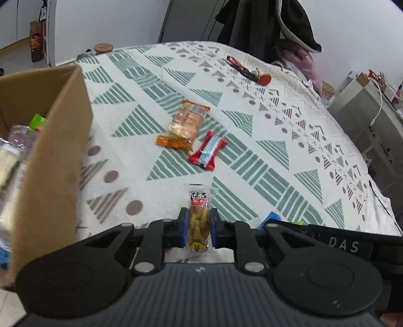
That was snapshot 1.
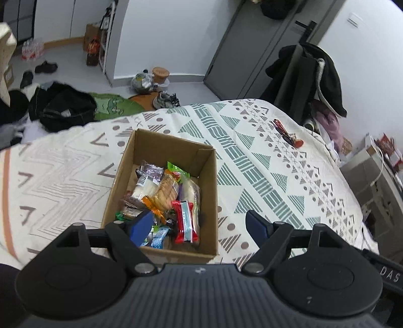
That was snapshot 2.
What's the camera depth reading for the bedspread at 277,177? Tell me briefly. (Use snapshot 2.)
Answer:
Somewhere near 19.9 inches.
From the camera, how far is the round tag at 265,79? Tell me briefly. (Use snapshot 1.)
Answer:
I'd estimate 18.6 inches.
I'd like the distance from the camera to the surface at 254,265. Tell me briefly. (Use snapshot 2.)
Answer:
Around 2.4 inches.
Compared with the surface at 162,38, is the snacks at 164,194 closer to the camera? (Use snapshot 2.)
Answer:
yes
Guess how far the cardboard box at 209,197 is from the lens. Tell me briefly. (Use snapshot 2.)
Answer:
Around 12.0 inches.
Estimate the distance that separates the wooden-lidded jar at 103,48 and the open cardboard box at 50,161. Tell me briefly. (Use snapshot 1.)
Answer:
Estimated: 50.4 inches.
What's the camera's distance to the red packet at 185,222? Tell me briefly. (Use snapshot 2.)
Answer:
About 10.4 inches from the camera.
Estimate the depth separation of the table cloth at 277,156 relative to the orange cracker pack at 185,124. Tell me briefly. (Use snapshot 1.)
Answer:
Depth difference is 1.9 inches.
